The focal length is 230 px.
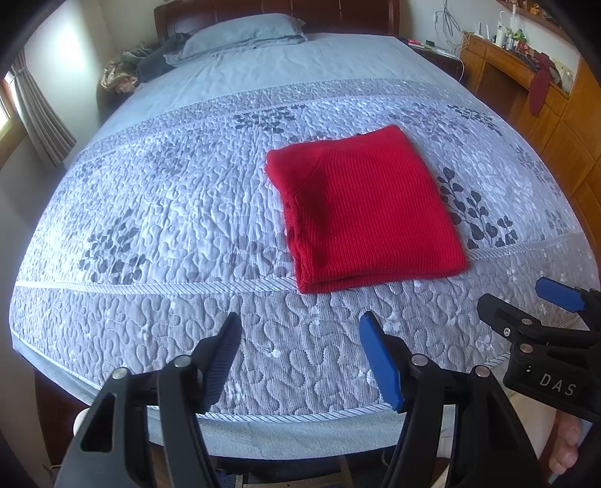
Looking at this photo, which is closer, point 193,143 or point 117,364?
point 117,364

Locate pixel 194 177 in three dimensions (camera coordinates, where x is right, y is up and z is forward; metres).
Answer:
(-0.205, 0.150, 0.395)

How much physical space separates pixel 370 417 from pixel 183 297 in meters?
0.27

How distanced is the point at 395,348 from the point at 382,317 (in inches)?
6.38

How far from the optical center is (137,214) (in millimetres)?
358

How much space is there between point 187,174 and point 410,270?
1.401 ft

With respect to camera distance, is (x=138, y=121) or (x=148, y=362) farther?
(x=138, y=121)

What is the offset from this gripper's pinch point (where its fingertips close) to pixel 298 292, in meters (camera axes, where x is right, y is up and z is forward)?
(-0.002, -0.008, 0.134)

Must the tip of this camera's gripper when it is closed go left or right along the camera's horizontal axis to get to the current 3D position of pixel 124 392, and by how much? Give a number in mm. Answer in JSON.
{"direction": "left", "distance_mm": 61}

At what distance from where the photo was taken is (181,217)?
0.34m

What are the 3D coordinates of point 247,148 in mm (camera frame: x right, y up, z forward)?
(-109, 221, 430)

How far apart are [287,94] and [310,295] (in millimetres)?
587

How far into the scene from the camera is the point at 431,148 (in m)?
0.36

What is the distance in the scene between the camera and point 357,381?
208 mm

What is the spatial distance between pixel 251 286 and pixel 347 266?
0.11 meters

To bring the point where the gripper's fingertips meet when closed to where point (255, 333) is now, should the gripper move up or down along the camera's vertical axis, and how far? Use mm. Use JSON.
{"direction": "down", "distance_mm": 52}

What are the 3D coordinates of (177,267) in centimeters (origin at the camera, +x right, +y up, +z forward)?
(-17.1, -1.8, 28.9)

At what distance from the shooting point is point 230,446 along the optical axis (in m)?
0.19

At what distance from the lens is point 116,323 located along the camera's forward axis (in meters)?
0.24

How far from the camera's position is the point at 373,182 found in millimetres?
287

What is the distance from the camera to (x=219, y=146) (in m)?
0.45

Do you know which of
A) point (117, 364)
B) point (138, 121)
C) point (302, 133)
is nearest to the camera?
point (117, 364)

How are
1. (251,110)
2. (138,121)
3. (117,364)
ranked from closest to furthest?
(117,364), (251,110), (138,121)

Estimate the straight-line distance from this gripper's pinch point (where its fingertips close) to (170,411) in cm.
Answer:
9.1

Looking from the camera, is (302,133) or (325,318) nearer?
(325,318)

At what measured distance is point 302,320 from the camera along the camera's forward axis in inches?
9.67

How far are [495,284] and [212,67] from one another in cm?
130.7
